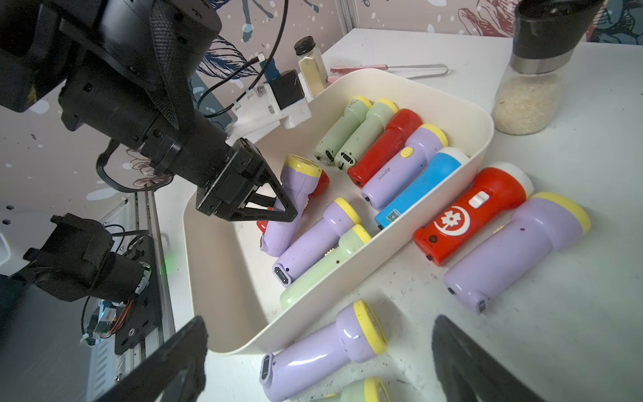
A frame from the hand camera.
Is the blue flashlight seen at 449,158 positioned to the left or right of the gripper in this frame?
Right
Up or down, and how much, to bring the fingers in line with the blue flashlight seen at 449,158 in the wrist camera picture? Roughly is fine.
Up by 13 millimeters
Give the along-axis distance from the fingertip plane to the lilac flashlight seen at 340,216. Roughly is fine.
Roughly 168 millimeters
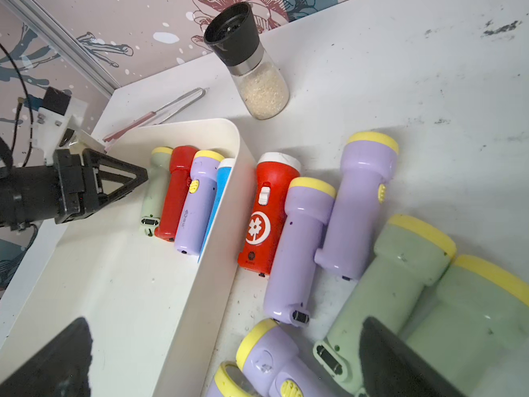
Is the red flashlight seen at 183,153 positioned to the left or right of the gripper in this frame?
Left
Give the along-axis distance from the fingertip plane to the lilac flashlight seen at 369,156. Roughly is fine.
Roughly 156 millimeters
